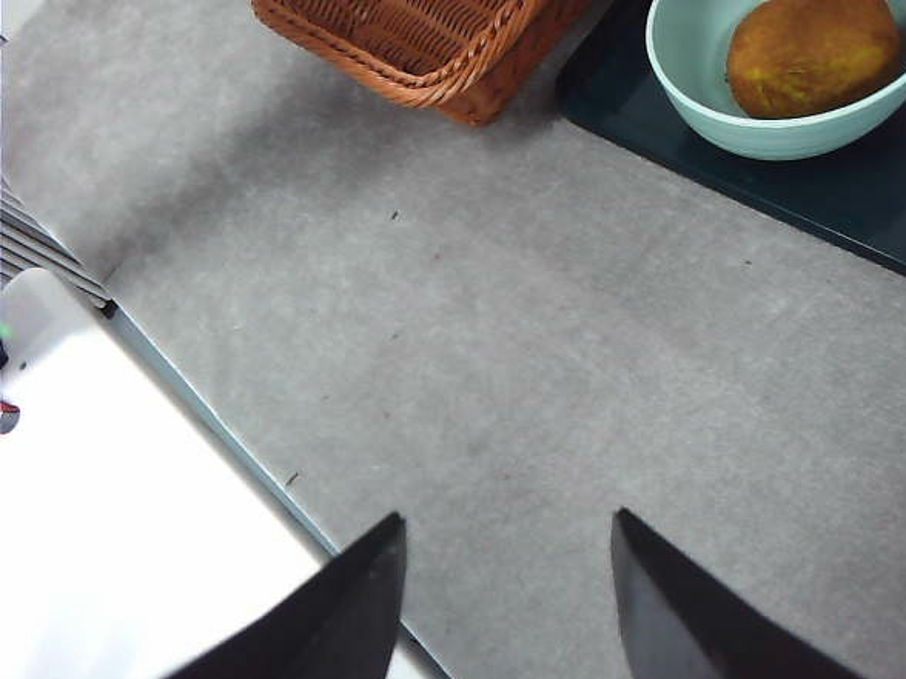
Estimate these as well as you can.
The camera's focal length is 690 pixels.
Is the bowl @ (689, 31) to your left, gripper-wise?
no
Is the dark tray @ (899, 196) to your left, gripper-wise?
no
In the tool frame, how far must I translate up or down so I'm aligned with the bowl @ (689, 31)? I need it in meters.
Up by 0.101 m.
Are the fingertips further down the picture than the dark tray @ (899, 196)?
Yes.
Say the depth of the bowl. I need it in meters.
About 0.329 m.
